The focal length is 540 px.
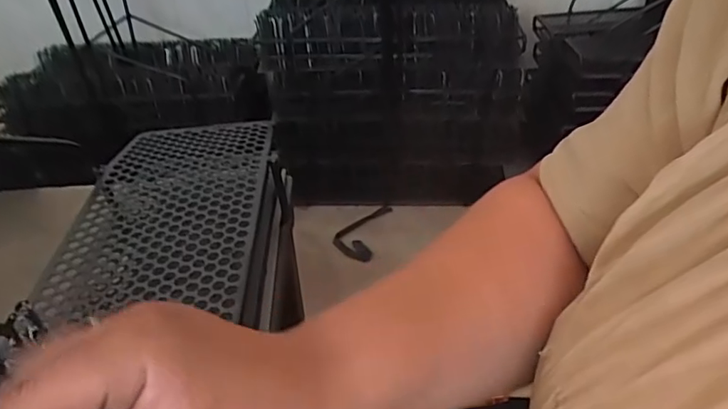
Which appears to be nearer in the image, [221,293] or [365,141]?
[221,293]

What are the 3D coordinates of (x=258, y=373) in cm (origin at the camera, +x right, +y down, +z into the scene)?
(-3.9, 6.1, 19.8)

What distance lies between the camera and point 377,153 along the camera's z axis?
51.62 inches

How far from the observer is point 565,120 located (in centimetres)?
124.9

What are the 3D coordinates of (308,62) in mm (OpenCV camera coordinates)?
(-117, -301, 1154)

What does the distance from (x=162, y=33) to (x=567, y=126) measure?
3.195ft

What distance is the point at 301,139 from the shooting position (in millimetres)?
1253

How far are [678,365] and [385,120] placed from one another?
1.110 meters

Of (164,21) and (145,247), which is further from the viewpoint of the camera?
(164,21)

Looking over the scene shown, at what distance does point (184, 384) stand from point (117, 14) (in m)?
1.224

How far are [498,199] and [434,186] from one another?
1.107 meters

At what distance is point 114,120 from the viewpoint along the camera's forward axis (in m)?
1.232

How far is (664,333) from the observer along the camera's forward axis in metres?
0.185

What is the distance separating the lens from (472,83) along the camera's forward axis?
1251mm

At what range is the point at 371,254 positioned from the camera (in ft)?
3.993

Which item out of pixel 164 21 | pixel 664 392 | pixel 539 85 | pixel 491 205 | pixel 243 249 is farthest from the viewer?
pixel 164 21

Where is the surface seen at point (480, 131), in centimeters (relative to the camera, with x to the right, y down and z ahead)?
(27.5, -17.2, 128.3)

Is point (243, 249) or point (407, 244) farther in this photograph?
point (407, 244)

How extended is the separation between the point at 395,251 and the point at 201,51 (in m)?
0.650

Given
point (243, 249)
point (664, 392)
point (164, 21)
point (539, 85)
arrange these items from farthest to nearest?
point (164, 21)
point (539, 85)
point (243, 249)
point (664, 392)

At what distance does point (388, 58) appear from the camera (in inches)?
46.77

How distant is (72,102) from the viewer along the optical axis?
121.1cm

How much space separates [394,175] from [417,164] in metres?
0.067
